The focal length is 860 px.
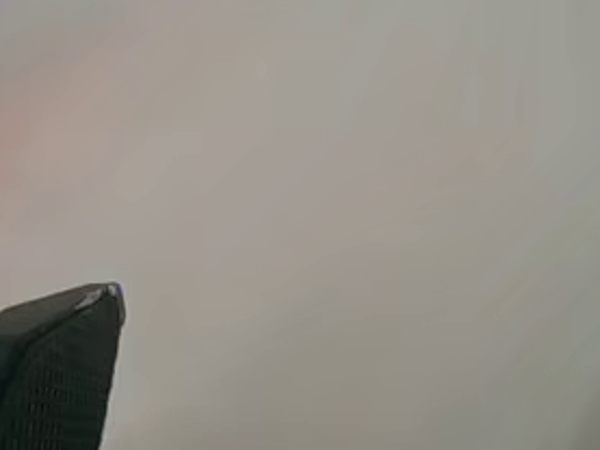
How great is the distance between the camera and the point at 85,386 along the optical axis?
0.295ft

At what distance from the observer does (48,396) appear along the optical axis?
79 millimetres

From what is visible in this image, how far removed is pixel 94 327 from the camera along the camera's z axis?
9.3 cm

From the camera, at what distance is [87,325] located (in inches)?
3.55

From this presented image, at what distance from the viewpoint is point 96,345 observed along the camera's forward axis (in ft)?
0.309

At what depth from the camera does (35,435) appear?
7.5cm

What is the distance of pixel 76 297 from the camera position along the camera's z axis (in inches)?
3.71

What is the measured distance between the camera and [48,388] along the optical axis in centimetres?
7.9
